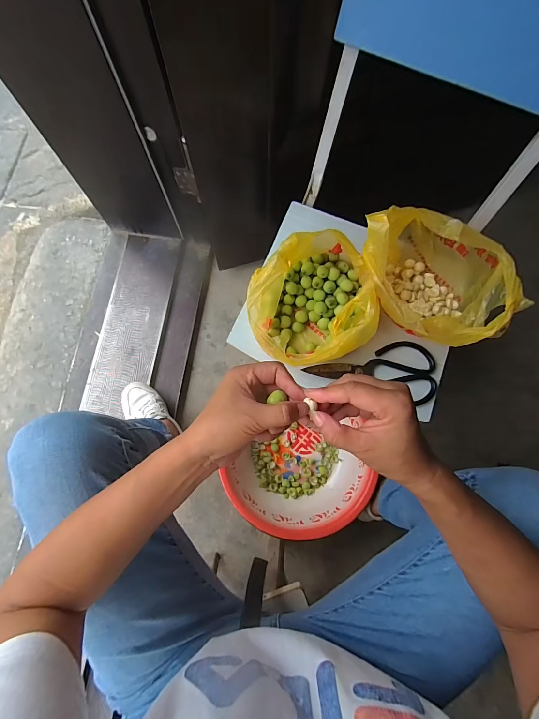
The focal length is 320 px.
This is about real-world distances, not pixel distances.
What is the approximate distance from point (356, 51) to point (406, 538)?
2.153 ft

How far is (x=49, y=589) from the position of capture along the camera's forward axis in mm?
268

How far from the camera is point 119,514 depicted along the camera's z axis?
286 mm

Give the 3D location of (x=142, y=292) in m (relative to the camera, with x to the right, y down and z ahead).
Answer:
(-0.356, -0.188, 0.904)

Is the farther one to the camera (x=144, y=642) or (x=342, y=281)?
(x=342, y=281)

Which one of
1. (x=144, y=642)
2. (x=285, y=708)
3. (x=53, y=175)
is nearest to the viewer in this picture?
(x=285, y=708)

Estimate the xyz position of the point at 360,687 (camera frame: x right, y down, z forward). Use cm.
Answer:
(7.3, 26.3, 25.8)

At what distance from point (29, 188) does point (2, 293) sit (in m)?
0.41

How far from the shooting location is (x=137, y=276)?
916mm

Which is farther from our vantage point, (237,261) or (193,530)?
(237,261)

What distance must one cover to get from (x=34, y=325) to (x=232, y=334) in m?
0.74

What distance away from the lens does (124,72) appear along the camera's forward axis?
0.51 metres

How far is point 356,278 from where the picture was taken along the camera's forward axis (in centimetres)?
50.9

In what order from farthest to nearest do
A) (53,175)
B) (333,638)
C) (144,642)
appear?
(53,175) > (333,638) > (144,642)

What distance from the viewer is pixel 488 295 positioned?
41.3cm

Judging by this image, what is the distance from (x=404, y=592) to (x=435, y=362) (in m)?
0.32

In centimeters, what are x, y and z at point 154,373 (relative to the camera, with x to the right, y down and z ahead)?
(-30.3, 3.8, 84.5)

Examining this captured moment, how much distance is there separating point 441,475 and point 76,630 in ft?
1.16

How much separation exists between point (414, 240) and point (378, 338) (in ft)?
0.57

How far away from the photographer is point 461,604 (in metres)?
0.36

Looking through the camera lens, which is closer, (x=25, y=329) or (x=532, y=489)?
(x=532, y=489)

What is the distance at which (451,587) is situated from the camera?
37.0cm

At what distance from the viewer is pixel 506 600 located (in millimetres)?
295
